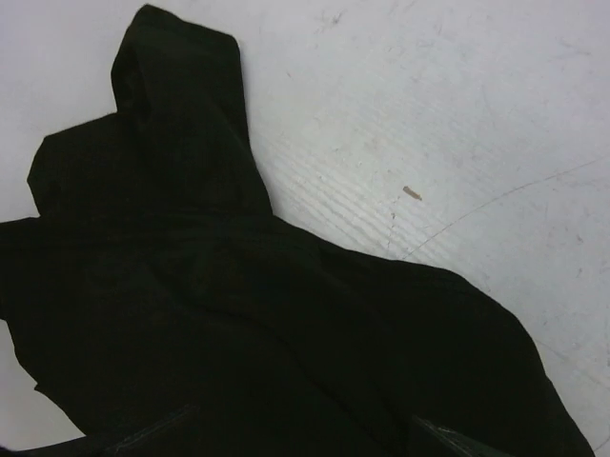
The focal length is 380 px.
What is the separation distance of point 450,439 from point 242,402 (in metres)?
0.12

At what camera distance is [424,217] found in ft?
0.66

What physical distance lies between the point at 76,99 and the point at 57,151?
0.118 ft

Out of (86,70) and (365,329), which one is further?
(86,70)

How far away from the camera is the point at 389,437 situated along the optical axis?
0.582 ft

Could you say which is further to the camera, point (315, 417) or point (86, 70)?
point (86, 70)

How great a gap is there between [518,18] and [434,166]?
0.08m

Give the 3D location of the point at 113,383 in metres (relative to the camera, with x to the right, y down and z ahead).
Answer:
(-0.102, 0.085, 0.201)

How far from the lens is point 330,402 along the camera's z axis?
181 millimetres

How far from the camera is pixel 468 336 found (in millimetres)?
175

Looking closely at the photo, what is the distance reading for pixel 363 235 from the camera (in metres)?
0.21

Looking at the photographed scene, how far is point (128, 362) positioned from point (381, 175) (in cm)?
17.0

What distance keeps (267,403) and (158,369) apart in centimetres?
6.0

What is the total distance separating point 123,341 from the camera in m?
0.20

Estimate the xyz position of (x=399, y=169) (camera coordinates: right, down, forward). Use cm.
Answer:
(5.2, -3.1, 20.0)

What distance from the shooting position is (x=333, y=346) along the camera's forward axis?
18.3 centimetres

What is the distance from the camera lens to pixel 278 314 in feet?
0.61

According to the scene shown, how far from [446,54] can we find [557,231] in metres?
0.11

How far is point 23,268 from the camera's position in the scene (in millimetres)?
224

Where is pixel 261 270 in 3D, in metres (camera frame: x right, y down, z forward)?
(-0.021, 0.022, 0.189)
